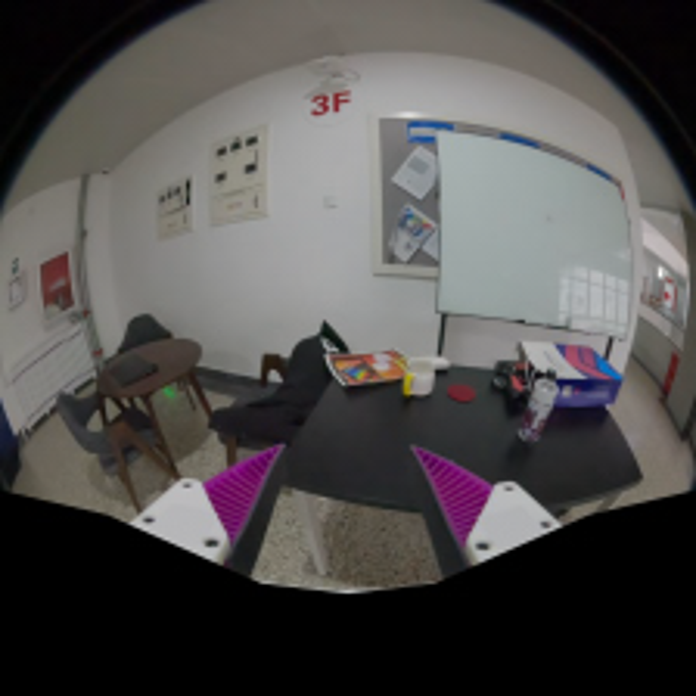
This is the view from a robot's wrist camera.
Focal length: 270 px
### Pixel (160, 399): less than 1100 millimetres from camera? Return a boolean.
false

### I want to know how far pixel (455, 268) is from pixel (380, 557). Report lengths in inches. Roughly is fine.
53 inches

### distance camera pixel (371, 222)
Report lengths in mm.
1471 millimetres

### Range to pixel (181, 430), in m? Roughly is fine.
1.77 metres

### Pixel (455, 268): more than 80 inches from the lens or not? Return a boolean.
false

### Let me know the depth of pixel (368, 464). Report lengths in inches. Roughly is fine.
21 inches

